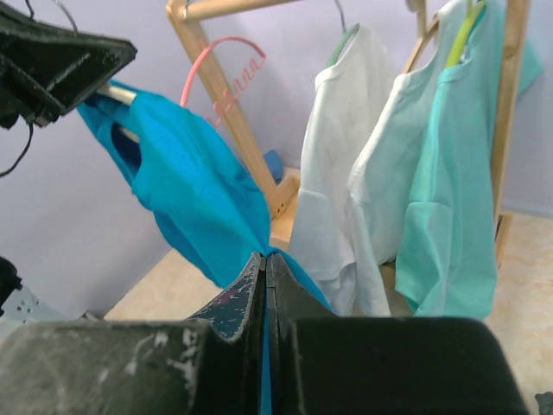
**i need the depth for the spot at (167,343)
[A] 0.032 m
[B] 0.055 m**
[A] 0.032 m

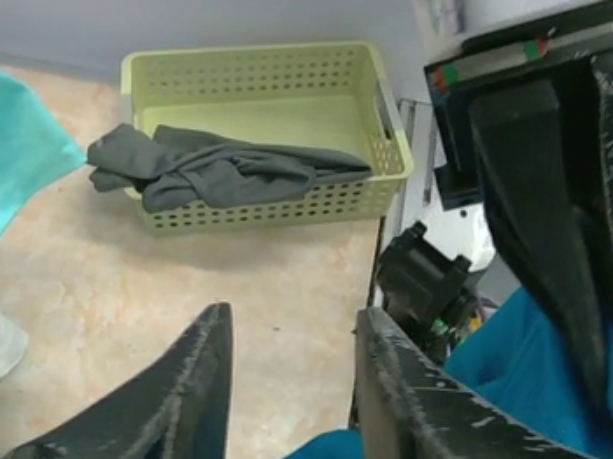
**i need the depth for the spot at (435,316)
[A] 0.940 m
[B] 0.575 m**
[B] 0.575 m

